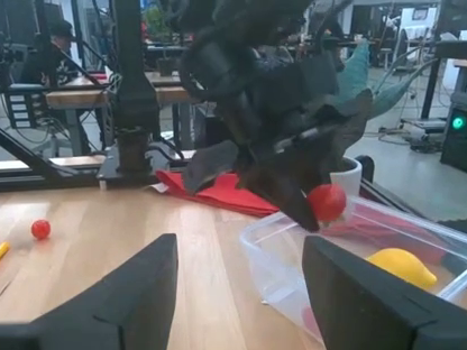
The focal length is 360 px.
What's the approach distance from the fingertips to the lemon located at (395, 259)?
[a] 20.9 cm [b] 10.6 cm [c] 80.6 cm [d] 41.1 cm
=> [a] 20.9 cm
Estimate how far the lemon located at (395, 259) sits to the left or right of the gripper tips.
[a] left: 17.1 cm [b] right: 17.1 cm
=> [b] right: 17.1 cm
